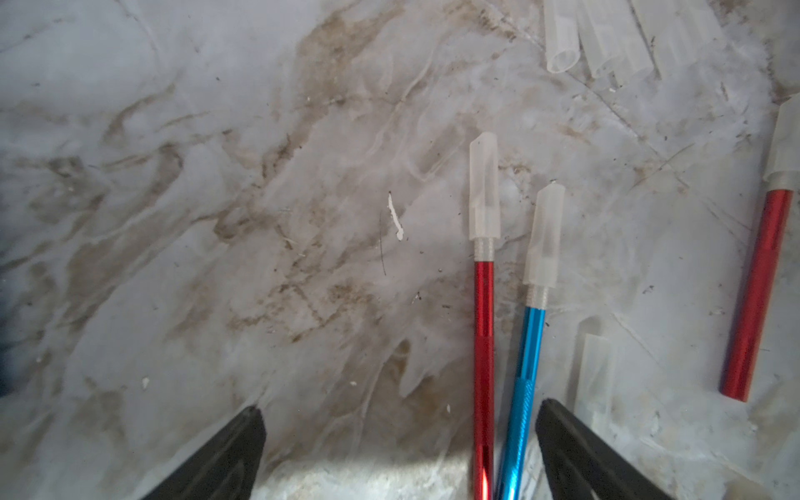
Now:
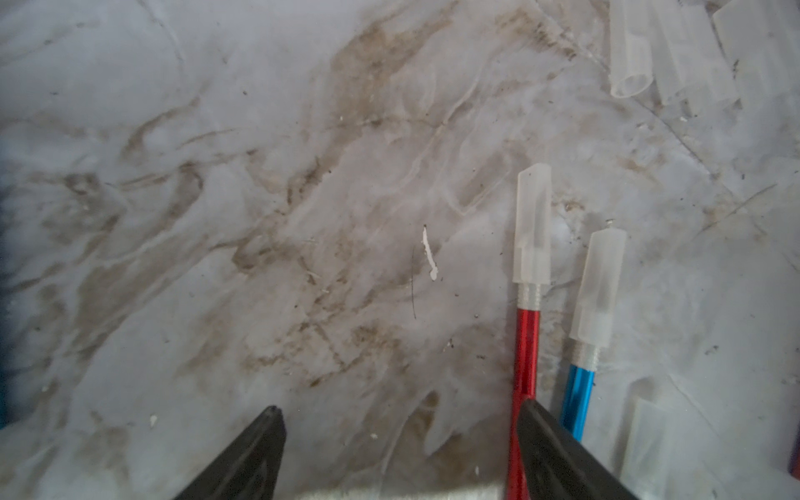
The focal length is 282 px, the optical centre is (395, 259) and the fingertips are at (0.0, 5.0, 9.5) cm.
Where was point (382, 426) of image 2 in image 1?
[360, 374]
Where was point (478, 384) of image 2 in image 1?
[445, 331]
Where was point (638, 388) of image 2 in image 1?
[586, 326]
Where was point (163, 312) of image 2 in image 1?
[150, 282]
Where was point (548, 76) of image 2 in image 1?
[493, 56]
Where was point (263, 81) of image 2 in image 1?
[234, 67]
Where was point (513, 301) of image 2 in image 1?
[471, 255]
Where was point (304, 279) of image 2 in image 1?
[282, 245]
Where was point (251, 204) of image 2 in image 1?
[229, 179]
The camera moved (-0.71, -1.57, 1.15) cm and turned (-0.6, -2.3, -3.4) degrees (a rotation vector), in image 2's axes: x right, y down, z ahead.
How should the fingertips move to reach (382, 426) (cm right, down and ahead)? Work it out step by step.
Same point in image 1: (360, 374)
Lens distortion: small
Corrected for the turn = (360, 374) rotated by (0.6, 2.3, 3.4) degrees = (365, 368)
Shift in y = 368 - 426 = -58 px
Pixels from centre = 368 - 259 = 109 px
Depth = (focal length × move down - pixels from centre × move ahead) / shift = (282 × (-1.57) - 109 × 1.15) / (-58) = (-442.74 - 125.35) / (-58) = -568.09 / (-58) = 9.8 cm
Right of the camera ≈ -0.4 cm
Down from the camera ≈ 5.4 cm
Offset = (right, down, depth) - fingertips = (-0.4, 5.4, 9.8) - (0.0, 5.0, 9.5) = (-0.4, 0.4, 0.3) cm
If I closed now, would that point be between the fingertips? yes
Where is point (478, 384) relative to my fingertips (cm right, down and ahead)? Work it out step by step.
Same point in image 1: (445, 331)
Lens distortion: small
Corrected for the turn = (445, 331) rotated by (0.6, 2.3, 3.4) degrees = (452, 332)
Shift in y = 332 - 384 = -52 px
Pixels from centre = 332 - 259 = 73 px
Depth = (focal length × move down - pixels from centre × move ahead) / shift = (282 × (-1.57) - 73 × 1.15) / (-52) = (-442.74 - 83.95) / (-52) = -526.69 / (-52) = 10.1 cm
Right of the camera ≈ 3.0 cm
Down from the camera ≈ 4.2 cm
Offset = (right, down, depth) - fingertips = (3.0, 4.2, 10.1) - (0.0, 5.0, 9.5) = (3.0, -0.8, 0.6) cm
If I closed now, would that point be between the fingertips? maybe
